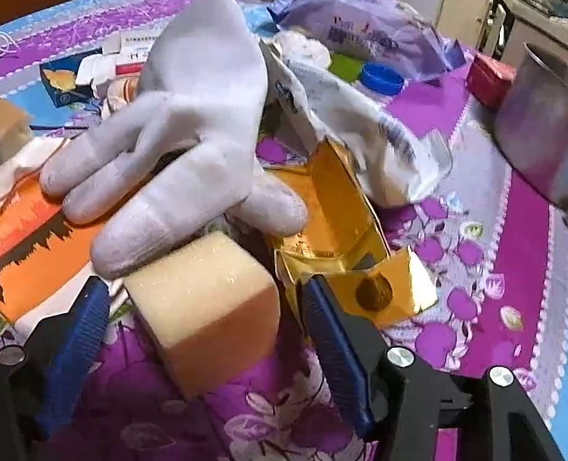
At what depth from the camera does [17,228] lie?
0.405 ft

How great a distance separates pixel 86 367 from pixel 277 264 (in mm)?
80

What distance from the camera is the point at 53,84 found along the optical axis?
0.685 feet

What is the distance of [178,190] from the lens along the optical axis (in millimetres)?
129

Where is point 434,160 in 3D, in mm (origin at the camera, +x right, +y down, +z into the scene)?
(82, -34, 188)

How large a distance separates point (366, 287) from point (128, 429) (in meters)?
0.098

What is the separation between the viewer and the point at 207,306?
0.346 feet

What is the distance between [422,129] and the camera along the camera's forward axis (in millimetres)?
275

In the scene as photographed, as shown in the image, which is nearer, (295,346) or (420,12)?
(295,346)

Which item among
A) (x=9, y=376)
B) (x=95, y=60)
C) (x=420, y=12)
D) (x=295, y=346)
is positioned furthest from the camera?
(x=420, y=12)

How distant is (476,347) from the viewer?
6.25 inches

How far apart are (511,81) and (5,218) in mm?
419

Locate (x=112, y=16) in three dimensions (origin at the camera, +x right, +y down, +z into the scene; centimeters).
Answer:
(-18.1, -23.6, 33.1)

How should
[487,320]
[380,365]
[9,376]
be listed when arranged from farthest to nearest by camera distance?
[487,320] → [380,365] → [9,376]

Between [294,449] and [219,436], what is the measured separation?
0.027 meters

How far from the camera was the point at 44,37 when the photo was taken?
0.281 meters

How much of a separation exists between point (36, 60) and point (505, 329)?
0.398 metres

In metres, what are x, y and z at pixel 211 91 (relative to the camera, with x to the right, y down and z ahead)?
(-0.029, -0.057, 0.144)

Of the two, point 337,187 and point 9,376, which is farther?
point 337,187

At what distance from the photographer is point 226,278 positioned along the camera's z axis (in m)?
0.112

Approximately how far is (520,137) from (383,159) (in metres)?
0.168

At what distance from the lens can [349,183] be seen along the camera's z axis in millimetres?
170

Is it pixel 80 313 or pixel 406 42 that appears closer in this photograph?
pixel 80 313
